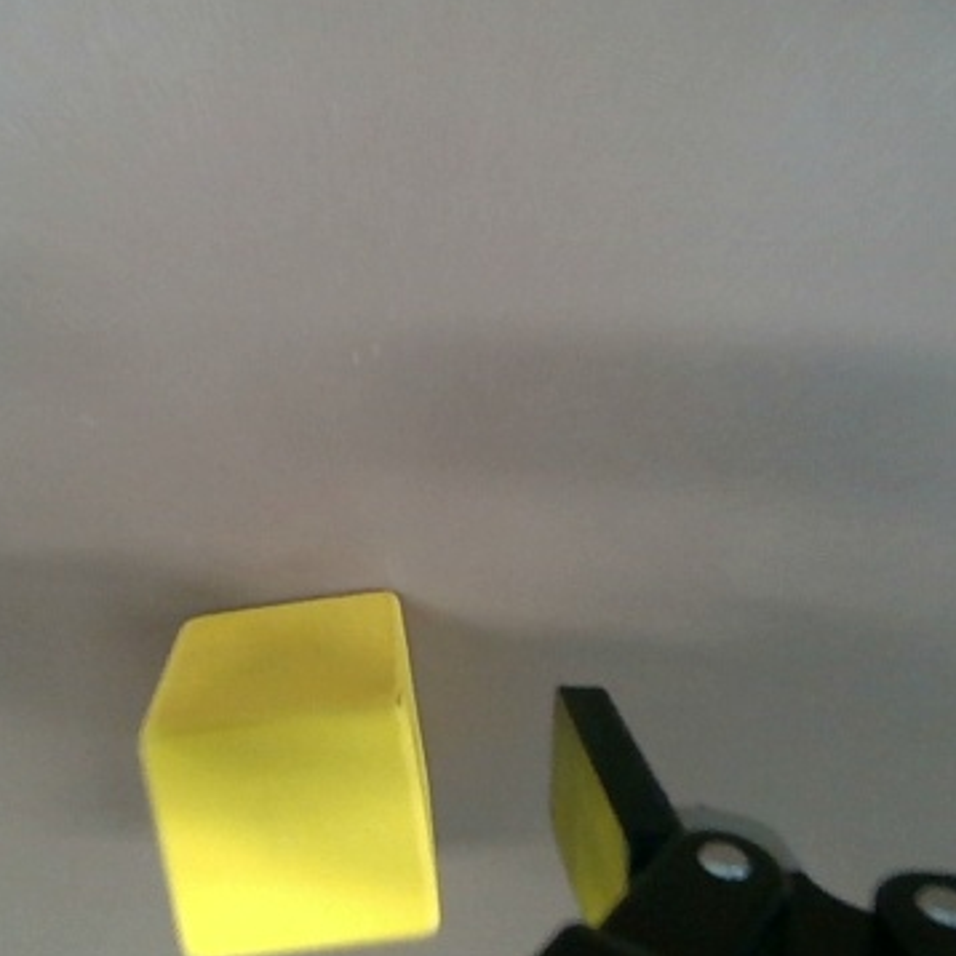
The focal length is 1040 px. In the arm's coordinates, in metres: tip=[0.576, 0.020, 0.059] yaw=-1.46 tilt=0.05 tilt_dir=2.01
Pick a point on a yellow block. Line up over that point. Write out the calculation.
Yellow block: at (281, 733)
Going straight down, the gripper lands at: (290, 556)
Error right in the image: about 0.001 m
Error up in the image: about -0.014 m
Image right, in the arm's axes = (cos(yaw), sin(yaw)) = (cos(-1.46), sin(-1.46)) = (0.111, -0.994)
Image up, in the arm's axes = (-sin(yaw), cos(yaw)) = (0.994, 0.111)
Move = error right * image right + error up * image up = 0.001 * (0.111, -0.994) + (-0.014) * (0.994, 0.111) = (-0.014, -0.003) m
New position = tip + move = (0.576, 0.020) + (-0.014, -0.003) = (0.562, 0.017) m
Distance to move = sqrt((-0.014)^2 + (-0.003)^2) = 0.014 m
Already lined up (within 0.02 m)? 0.014 < 0.02, so yes
